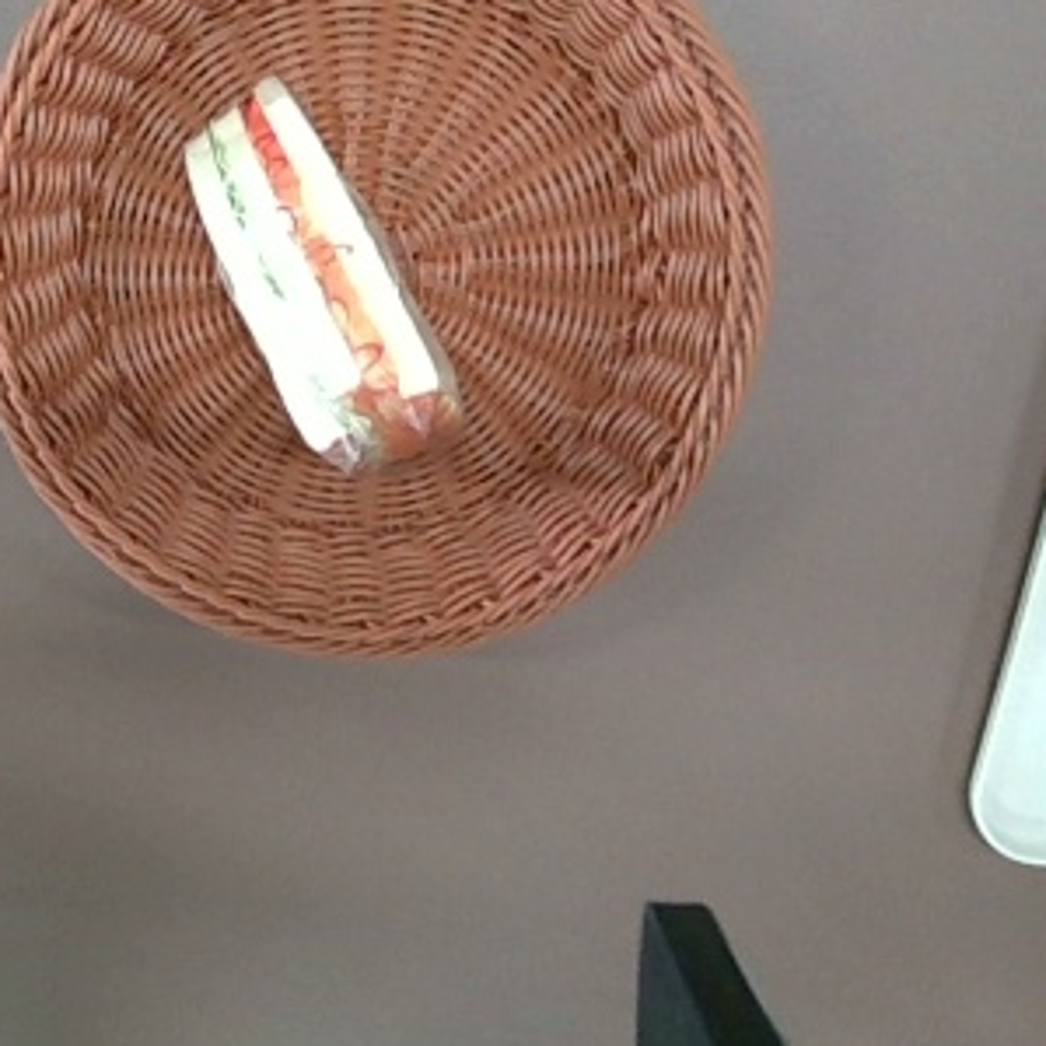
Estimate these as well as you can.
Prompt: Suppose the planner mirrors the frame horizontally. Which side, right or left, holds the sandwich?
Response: right

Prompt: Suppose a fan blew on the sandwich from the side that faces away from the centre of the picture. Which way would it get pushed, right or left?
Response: right

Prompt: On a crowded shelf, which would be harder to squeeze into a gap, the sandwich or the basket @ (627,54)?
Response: the basket

